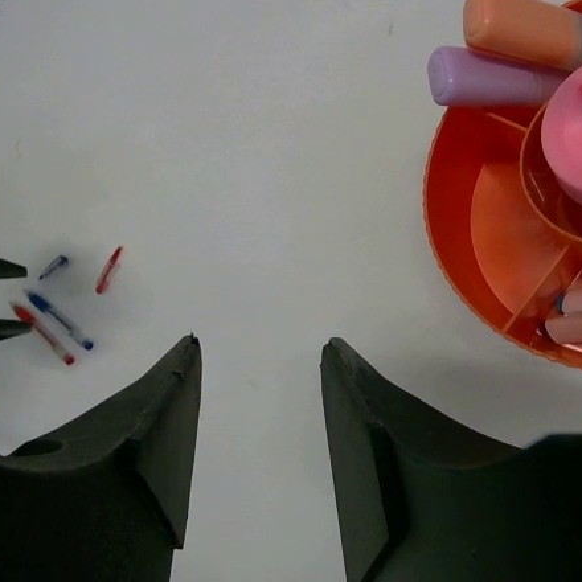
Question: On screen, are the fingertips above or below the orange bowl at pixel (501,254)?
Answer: below

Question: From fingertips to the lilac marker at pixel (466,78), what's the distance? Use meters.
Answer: 0.135 meters

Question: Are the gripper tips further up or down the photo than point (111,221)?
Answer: down

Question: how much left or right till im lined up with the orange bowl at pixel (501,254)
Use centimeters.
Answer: 12.6 centimeters to the right

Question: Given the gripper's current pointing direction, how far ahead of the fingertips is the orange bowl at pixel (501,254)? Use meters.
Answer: 0.105 meters

